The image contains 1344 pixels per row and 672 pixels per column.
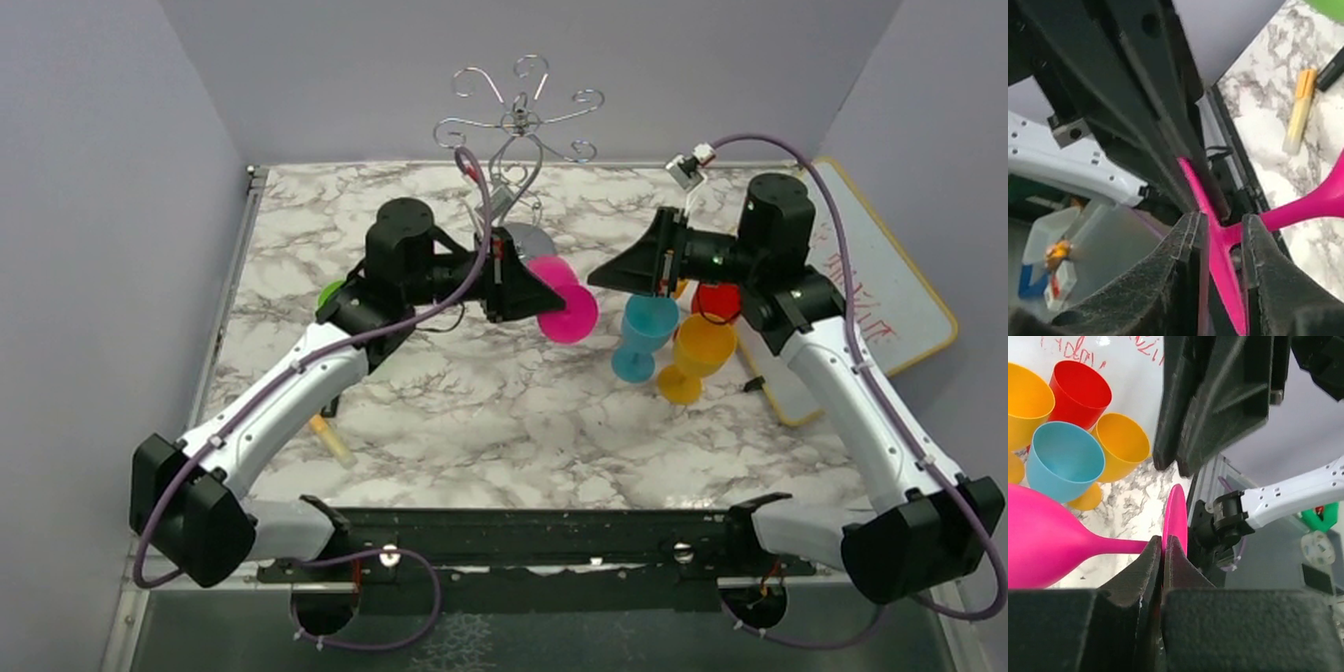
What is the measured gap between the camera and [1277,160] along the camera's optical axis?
64.2 centimetres

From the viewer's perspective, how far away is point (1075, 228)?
1.107 m

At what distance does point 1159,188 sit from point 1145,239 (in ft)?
2.080

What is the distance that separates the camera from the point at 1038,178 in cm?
57.8

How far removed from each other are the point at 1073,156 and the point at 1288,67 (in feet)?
1.095

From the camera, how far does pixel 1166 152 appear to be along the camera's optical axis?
0.189 metres

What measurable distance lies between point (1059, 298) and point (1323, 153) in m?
0.670

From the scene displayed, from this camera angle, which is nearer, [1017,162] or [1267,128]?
[1017,162]

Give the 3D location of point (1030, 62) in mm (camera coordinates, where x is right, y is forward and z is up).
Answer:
(-61, 213, 45)

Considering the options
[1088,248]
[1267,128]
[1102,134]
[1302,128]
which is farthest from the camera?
[1088,248]

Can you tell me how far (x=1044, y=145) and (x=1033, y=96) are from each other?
315 millimetres

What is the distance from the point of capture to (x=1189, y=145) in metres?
0.188

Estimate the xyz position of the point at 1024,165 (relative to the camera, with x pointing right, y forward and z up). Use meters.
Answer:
(-0.163, 0.551, 0.002)

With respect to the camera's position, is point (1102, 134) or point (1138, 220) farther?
point (1138, 220)

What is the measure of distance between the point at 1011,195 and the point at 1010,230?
0.190 meters

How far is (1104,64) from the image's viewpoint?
18.9cm

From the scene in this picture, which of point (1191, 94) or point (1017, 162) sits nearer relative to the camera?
point (1191, 94)

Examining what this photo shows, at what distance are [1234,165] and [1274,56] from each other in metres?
0.180

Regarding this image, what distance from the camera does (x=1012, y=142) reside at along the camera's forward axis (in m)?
0.543

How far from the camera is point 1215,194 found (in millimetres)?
189

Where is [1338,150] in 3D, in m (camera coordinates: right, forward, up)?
(0.195, 0.558, 0.021)

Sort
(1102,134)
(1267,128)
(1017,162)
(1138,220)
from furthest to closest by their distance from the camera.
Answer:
(1138,220), (1267,128), (1017,162), (1102,134)

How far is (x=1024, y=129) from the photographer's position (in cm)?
55.1
